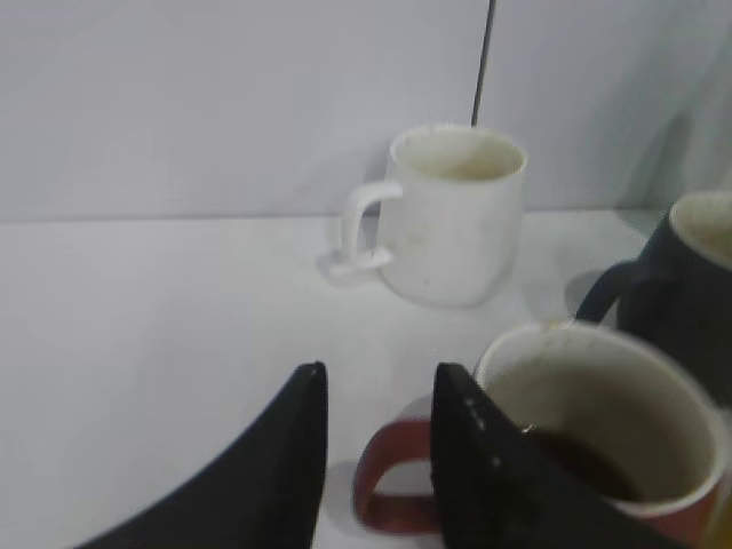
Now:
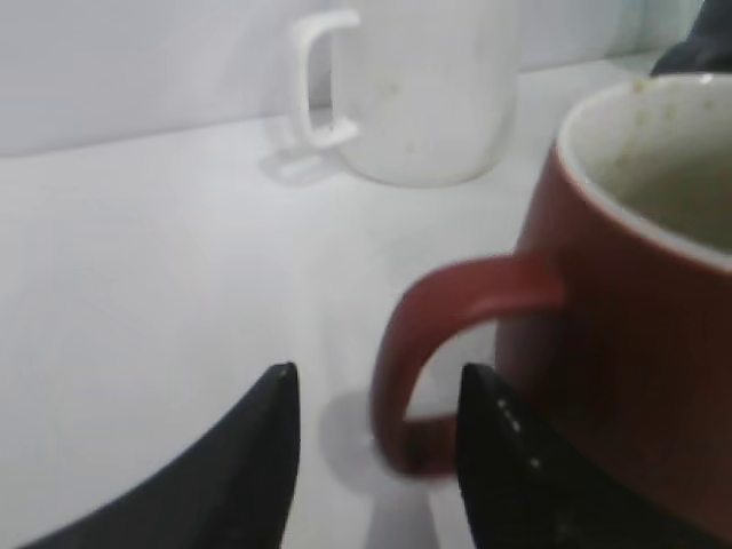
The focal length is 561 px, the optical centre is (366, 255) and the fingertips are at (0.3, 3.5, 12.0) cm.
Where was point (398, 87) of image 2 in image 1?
[423, 240]
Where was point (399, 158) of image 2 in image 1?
[418, 285]
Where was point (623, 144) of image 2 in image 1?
[536, 355]
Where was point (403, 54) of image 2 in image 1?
[429, 222]
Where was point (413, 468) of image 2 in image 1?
[376, 525]
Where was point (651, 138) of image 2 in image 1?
[555, 355]
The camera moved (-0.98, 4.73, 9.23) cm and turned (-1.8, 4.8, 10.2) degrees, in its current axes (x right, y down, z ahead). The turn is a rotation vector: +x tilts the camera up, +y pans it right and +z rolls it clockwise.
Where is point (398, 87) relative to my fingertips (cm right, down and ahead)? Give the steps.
Match in image 1: (423, 240)
Lens distortion: small
With the camera's turn undone = (423, 240) rotated by (1.8, -4.8, -10.2) degrees = (371, 217)
Shift in y = 217 − 87 = 130 px
Pixels from centre = 217 − 255 = -38 px
Depth = (focal length × move down − pixels from centre × move ahead) ÷ shift = (561 × 4.73 − (-38) × 9.23) ÷ 130 = (2653.53 − (-350.74)) ÷ 130 = 3004.27 ÷ 130 = 23.1 cm
Right of the camera = (x − centre x) × depth ÷ focal length = (398 − 366) × 23.1 ÷ 561 = 1.3 cm
Down from the camera = (y − centre y) × depth ÷ focal length = (87 − 255) × 23.1 ÷ 561 = -6.9 cm
Offset = (right, down, depth) − fingertips = (1.3, -6.9, 23.1) − (0.3, 3.5, 12.0) = (1.0, -10.4, 11.1) cm
Would closing now pinch that exact spot? no
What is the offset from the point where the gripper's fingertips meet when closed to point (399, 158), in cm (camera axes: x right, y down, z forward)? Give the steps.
Match in image 1: (418, 285)
Lens distortion: small
With the camera's turn undone = (418, 285) rotated by (1.8, -4.8, -10.2) degrees = (374, 262)
Shift in y = 262 − 158 = 104 px
Pixels from centre = 262 − 255 = 7 px
Depth = (focal length × move down − pixels from centre × move ahead) ÷ shift = (561 × 4.73 − 7 × 9.23) ÷ 104 = (2653.53 − 64.61) ÷ 104 = 2588.92 ÷ 104 = 24.9 cm
Right of the camera = (x − centre x) × depth ÷ focal length = (399 − 366) × 24.9 ÷ 561 = 1.5 cm
Down from the camera = (y − centre y) × depth ÷ focal length = (158 − 255) × 24.9 ÷ 561 = -4.3 cm
Offset = (right, down, depth) − fingertips = (1.5, -4.3, 24.9) − (0.3, 3.5, 12.0) = (1.2, -7.8, 12.9) cm
Would closing now pinch that exact spot? no
